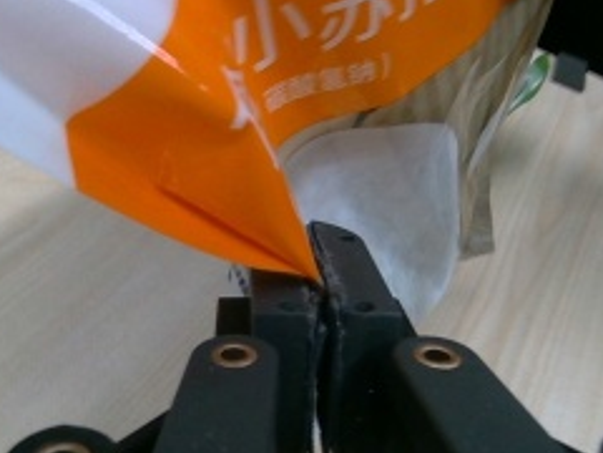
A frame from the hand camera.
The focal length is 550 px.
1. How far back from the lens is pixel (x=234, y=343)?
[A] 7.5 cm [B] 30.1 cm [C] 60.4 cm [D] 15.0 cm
A
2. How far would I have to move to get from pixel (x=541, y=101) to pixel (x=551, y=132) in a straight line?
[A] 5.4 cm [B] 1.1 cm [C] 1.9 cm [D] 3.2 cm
D
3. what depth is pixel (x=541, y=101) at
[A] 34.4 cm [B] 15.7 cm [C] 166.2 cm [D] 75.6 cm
A
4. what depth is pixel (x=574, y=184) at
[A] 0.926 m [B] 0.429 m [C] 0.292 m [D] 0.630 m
C
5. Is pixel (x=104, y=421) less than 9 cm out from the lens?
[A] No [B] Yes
A
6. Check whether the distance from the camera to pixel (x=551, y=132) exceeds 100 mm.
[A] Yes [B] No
A
